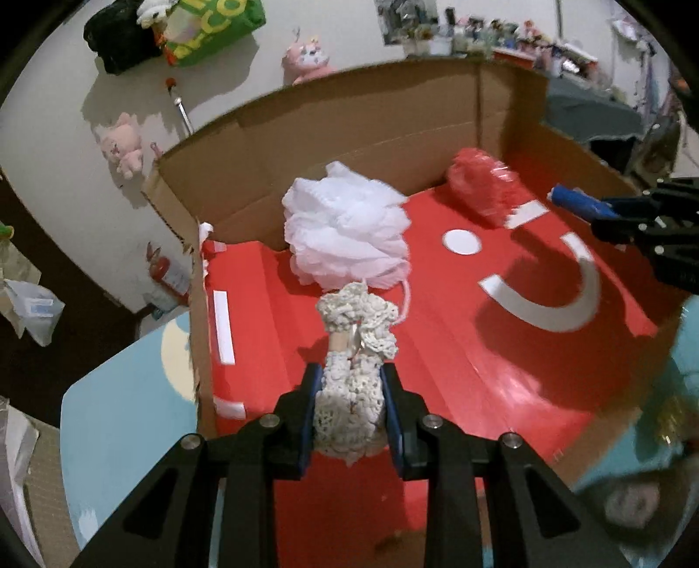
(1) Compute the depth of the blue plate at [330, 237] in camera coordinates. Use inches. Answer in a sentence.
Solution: I can't tell, because I don't see any blue plate.
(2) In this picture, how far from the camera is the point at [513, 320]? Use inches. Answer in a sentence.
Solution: I'd say 6.4 inches.
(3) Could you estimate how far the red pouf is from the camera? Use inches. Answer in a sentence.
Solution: The depth is 7.7 inches.
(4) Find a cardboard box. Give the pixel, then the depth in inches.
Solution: [502, 349], 6.1 inches
